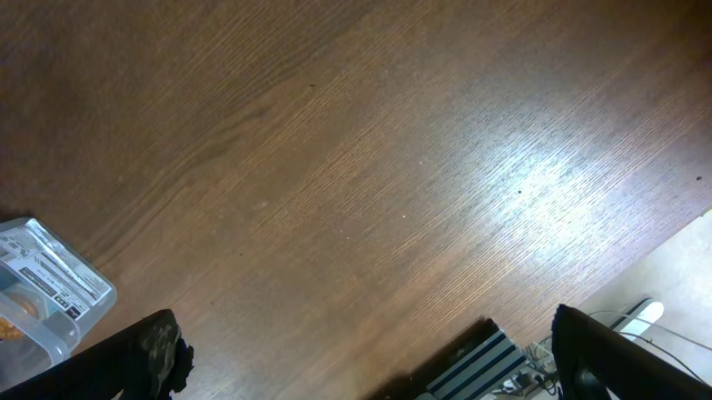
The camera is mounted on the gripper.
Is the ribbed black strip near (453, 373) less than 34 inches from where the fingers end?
Yes
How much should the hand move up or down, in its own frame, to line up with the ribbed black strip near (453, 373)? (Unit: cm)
26.7 centimeters down
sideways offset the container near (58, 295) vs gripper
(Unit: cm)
24.0 centimeters to the left
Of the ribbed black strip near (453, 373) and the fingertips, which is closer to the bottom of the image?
The ribbed black strip near (453, 373)
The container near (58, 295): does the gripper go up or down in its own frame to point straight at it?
Down
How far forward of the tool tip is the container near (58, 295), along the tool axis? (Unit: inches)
Approx. 6.2 inches
